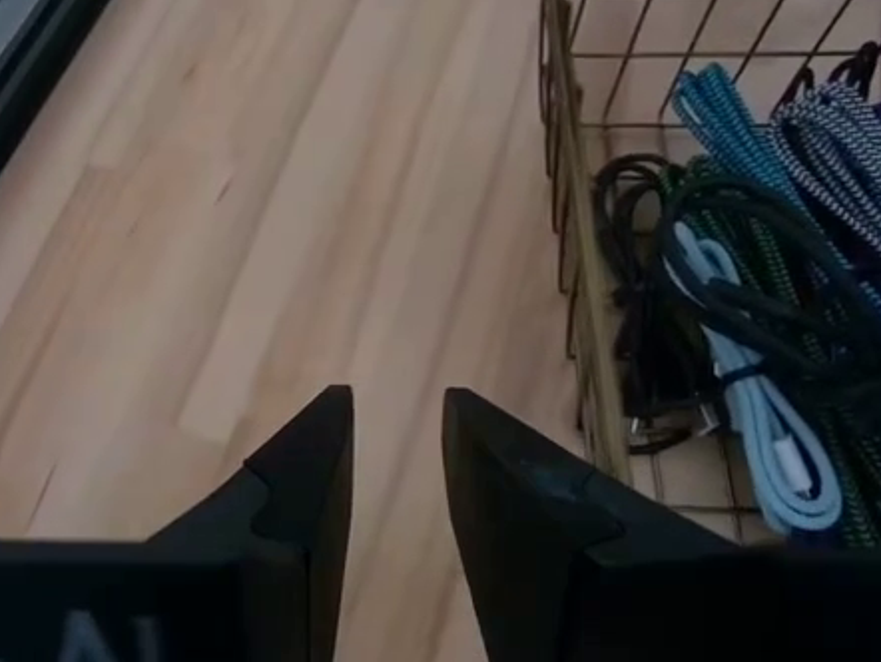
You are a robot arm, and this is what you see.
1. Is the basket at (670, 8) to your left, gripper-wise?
No.
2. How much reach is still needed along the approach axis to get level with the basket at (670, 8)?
10.5 inches.
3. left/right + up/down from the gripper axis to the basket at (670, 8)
Right: 6.1 inches, then up: 3.5 inches.
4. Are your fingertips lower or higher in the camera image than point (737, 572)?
Higher.
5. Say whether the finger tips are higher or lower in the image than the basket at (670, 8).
Lower.
